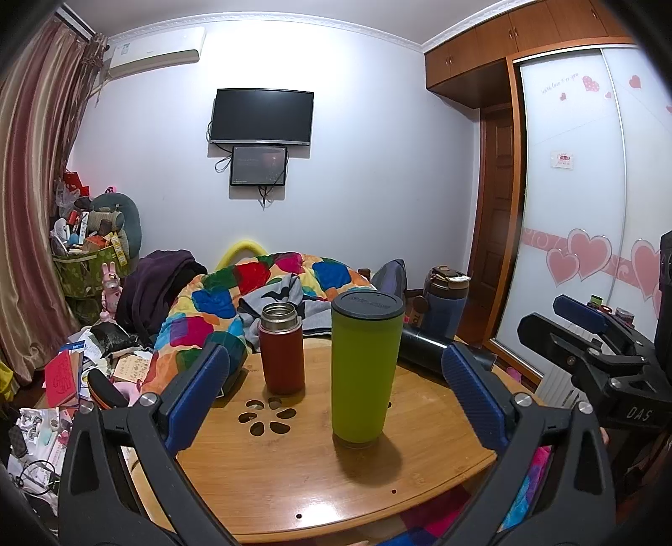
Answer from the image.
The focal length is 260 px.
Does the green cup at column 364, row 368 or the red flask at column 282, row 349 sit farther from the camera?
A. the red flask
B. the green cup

A

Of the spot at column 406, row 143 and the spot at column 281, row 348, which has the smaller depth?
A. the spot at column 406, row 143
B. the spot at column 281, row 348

B

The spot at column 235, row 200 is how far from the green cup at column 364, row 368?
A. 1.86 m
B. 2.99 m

A

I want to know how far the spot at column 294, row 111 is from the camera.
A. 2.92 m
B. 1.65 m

B

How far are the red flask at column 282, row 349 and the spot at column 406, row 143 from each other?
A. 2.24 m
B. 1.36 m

A

